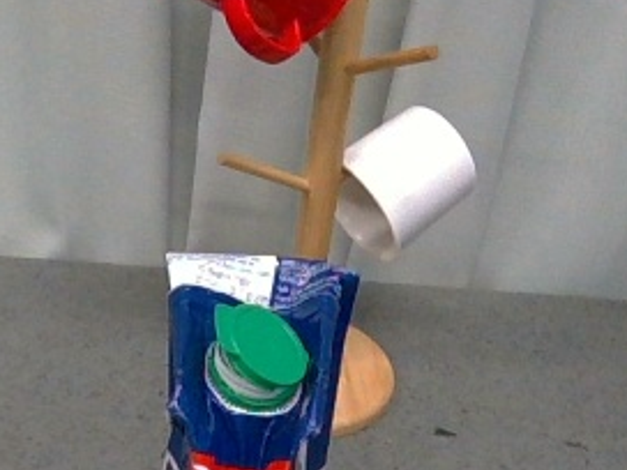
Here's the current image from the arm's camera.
Operator: width of the cup at x=406, y=169?
Robot: 2.4 in
Operator: How long is the cup at x=406, y=169 in actual size?
Robot: 3.4 in
Operator: What is the distance between the camera and the wooden mug tree at x=367, y=385?
Robot: 22.9 in
